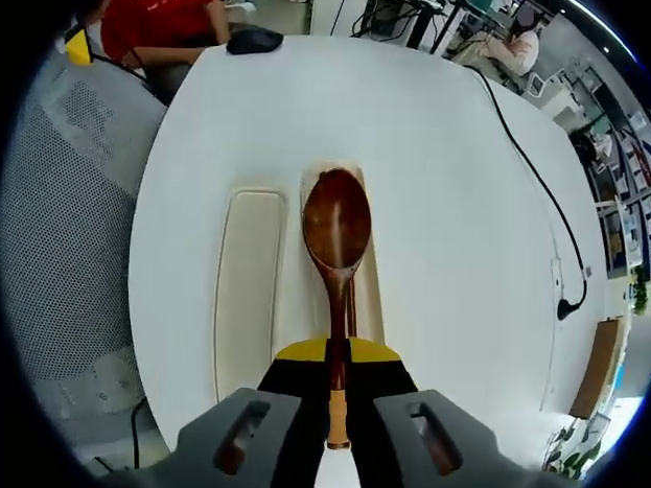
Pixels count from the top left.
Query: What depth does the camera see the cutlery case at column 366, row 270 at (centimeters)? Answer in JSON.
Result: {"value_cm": 17.8}
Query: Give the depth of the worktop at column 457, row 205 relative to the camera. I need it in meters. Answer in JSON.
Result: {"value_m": 0.211}
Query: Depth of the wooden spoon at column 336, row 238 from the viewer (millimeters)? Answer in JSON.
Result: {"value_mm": 130}
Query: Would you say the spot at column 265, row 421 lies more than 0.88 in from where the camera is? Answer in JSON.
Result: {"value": true}
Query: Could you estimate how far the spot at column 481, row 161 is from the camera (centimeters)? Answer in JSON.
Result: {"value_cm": 23.3}
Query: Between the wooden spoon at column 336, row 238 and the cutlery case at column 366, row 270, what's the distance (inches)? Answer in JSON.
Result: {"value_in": 2.4}
